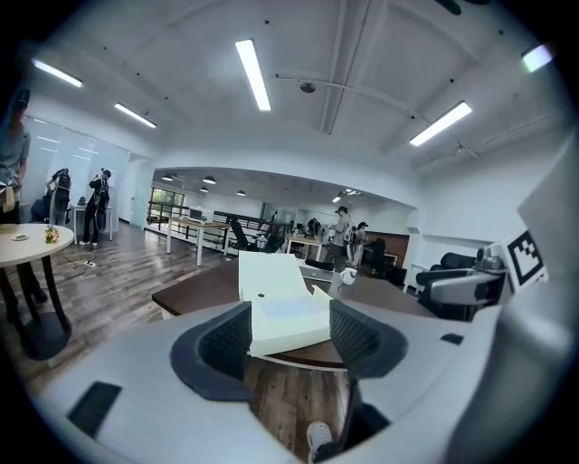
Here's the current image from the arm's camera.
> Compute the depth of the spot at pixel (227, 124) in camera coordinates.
The spot at pixel (227, 124) appears at a camera distance of 9.5 feet.
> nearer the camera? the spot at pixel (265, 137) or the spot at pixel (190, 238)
When the spot at pixel (265, 137) and the spot at pixel (190, 238) are compared by distance to the camera, the closer is the spot at pixel (265, 137).
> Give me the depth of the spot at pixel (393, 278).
The distance from the camera to the spot at pixel (393, 278) is 10.3 feet.
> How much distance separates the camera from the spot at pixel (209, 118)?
Relative to the camera, the spot at pixel (209, 118) sits at a depth of 9.0 feet.
